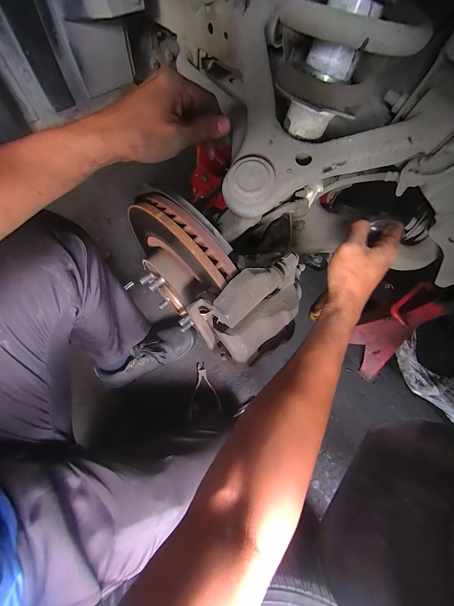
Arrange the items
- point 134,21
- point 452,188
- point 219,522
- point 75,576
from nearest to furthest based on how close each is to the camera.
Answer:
1. point 219,522
2. point 75,576
3. point 452,188
4. point 134,21

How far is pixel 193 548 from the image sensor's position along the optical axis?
16.6 centimetres

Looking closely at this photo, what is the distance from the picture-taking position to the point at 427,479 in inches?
9.79

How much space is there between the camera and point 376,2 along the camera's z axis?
0.21 m

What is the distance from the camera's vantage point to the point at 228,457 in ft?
0.74

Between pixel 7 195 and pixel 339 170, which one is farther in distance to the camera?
pixel 339 170

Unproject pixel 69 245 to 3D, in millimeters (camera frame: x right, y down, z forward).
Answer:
(-206, -75, 289)

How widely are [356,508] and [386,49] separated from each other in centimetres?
54.1

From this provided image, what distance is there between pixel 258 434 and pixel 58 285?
0.30 m

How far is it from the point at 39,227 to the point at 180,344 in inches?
18.11

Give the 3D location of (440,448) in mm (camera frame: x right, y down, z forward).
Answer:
(251, 171, 259)

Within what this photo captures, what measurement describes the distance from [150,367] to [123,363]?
0.09m

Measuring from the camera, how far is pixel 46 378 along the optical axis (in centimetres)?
32.8

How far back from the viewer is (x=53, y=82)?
1.571ft

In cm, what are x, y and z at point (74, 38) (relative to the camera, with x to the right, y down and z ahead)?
(-28.8, -49.8, 41.7)

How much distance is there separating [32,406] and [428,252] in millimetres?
722

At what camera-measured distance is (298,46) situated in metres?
0.33

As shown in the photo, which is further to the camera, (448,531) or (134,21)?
(134,21)

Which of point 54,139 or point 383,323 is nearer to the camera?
point 54,139

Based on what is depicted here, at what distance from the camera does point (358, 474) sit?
1.126ft

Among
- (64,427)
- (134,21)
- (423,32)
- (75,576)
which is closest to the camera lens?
(423,32)

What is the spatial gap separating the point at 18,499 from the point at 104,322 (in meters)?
0.25

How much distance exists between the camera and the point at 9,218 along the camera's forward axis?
22.5 cm
